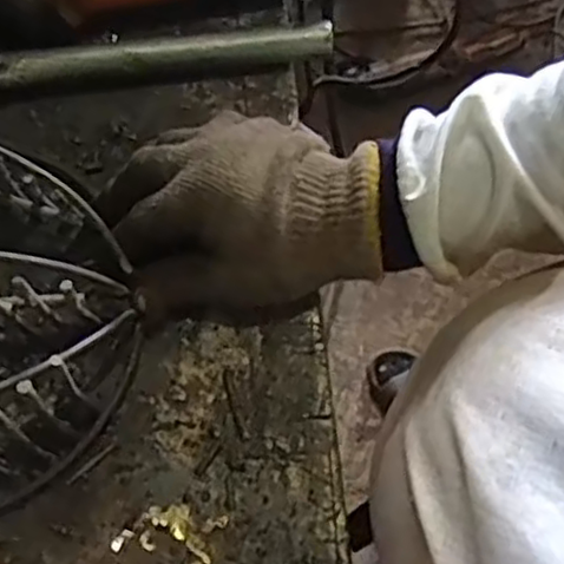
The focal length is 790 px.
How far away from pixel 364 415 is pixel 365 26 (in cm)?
74.4

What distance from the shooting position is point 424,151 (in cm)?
38.6

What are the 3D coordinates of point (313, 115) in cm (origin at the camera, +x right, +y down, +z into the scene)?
(5.3, -28.7, 135.5)

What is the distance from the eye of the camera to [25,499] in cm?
40.7

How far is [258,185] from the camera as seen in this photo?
0.396 metres

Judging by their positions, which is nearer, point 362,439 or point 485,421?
point 485,421

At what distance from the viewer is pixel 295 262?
15.82 inches

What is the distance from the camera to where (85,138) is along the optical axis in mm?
480

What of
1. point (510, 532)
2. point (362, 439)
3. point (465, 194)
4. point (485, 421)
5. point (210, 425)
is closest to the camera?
point (510, 532)

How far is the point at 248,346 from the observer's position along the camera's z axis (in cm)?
43.4

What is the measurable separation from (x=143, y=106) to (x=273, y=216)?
0.150 metres

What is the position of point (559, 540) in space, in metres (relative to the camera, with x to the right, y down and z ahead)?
(0.084, 0.078, 0.256)

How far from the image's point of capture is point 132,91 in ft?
1.595

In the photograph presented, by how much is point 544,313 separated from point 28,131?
0.318 meters

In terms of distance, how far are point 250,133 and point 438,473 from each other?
193 mm

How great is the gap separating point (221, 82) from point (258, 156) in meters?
0.110

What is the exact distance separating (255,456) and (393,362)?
0.921m

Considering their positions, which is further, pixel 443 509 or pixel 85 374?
pixel 85 374

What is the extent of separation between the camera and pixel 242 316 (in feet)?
1.411

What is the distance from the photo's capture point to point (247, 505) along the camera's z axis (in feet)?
1.332

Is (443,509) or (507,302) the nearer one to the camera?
(443,509)

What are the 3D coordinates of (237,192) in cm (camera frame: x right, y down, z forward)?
(-2.2, -4.4, 39.2)

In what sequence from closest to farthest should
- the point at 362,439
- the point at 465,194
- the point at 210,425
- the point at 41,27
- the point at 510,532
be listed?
the point at 510,532 < the point at 465,194 < the point at 210,425 < the point at 41,27 < the point at 362,439
